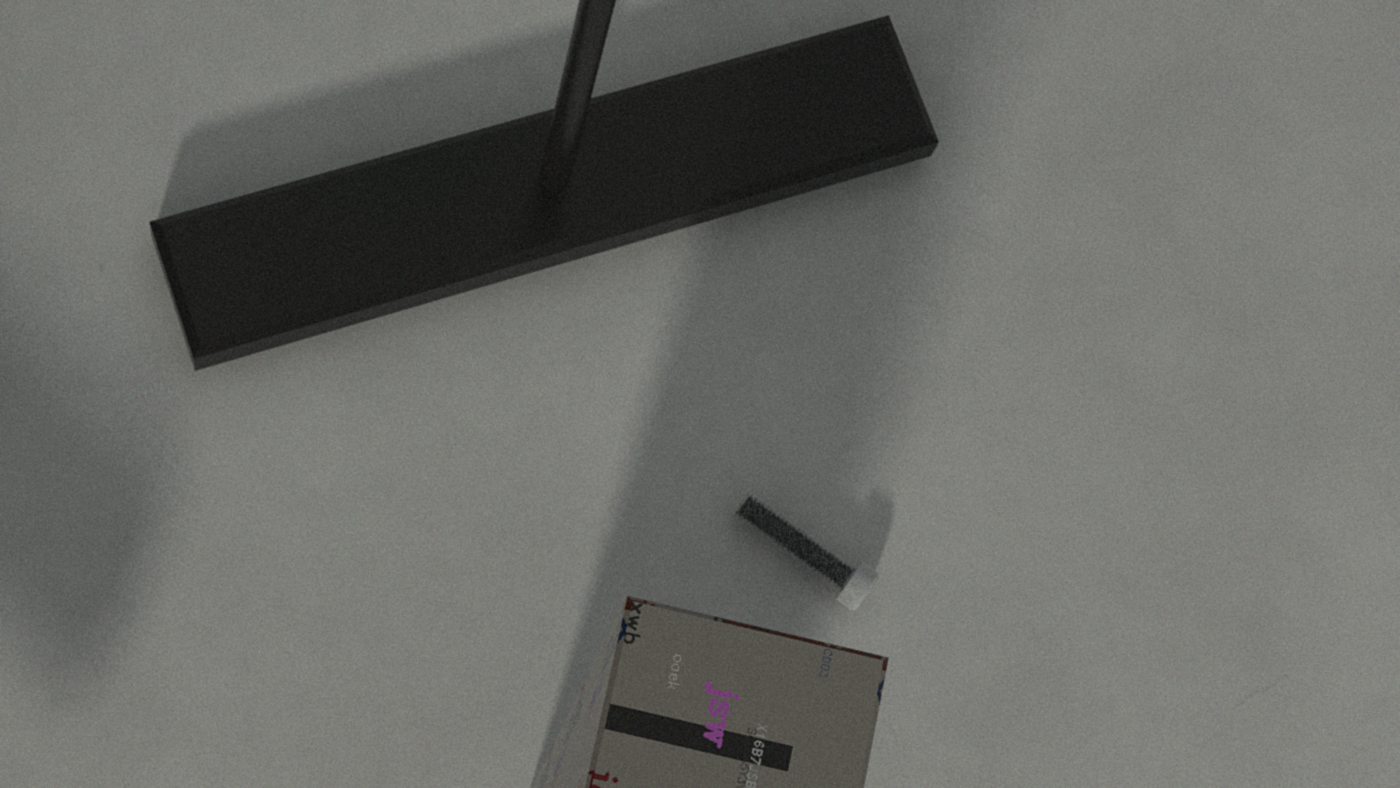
Question: How far does the camera sit from the bolt seen at column 811, row 553, in millimeters? Just the number.
Answer: 577

Question: How far does the camera sit from pixel column 197, row 242, in millimeters? Just the number.
Answer: 573

Question: How far does the camera sit from pixel column 586, row 664, in millimeters? Just the number.
Answer: 571

Question: How far does the camera sit from pixel column 782, row 748, in millimeters? Just the number.
Answer: 393

